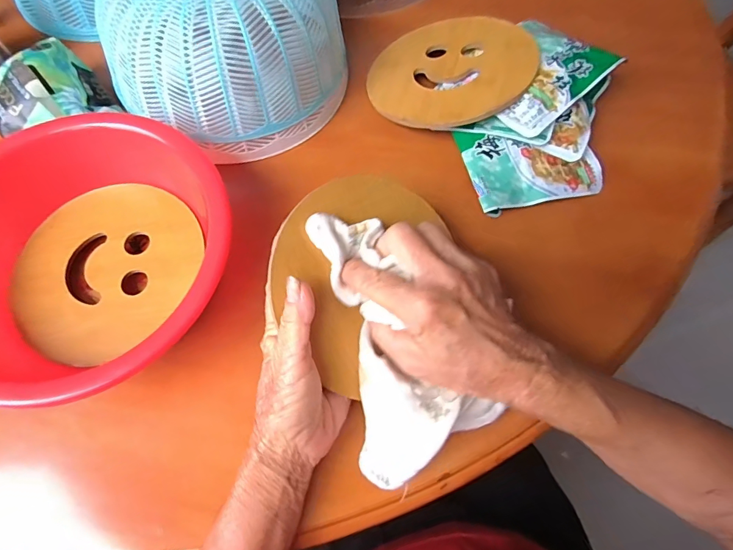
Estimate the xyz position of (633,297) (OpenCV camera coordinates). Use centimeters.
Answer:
(21.9, 1.9, 38.0)

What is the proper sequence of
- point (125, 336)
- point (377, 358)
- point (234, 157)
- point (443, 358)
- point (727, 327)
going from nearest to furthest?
1. point (443, 358)
2. point (377, 358)
3. point (125, 336)
4. point (234, 157)
5. point (727, 327)

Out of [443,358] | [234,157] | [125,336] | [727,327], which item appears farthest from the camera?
[727,327]

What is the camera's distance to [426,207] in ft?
1.14

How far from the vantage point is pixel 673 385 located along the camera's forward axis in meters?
1.52

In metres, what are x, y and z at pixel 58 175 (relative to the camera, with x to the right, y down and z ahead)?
(-0.281, -0.091, 0.356)

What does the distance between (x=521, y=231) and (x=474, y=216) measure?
4.2 cm

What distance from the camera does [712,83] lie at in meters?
0.48

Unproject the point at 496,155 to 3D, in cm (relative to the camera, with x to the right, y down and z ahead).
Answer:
(11.7, -11.0, 40.6)

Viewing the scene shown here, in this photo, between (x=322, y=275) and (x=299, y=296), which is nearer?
(x=299, y=296)

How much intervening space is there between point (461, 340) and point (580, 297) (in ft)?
0.57

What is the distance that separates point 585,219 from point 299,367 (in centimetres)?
29.5

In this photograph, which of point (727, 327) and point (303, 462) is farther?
point (727, 327)

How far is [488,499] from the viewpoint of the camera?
0.52 meters

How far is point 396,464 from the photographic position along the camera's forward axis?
279 mm

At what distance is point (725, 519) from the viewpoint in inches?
10.66

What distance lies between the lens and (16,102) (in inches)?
13.77

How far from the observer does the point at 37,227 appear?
0.35m

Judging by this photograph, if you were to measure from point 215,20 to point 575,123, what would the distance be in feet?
1.10

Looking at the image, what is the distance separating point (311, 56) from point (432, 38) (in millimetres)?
162

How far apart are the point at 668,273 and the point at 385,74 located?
1.056 feet

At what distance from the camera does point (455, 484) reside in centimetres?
31.5

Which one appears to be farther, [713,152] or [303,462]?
[713,152]
